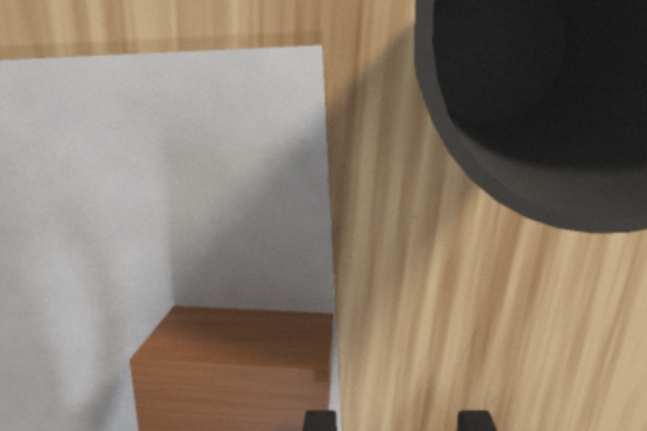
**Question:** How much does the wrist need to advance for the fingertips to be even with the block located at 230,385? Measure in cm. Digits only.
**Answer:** 0.8

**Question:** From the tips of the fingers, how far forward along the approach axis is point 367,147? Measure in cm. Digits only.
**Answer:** 4.6

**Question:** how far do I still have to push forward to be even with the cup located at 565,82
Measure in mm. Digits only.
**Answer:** 36

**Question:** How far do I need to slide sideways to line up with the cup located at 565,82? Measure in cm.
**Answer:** right: 5.3

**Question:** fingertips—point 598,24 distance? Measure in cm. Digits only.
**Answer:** 13.5

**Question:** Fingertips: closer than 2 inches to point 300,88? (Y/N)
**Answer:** N.

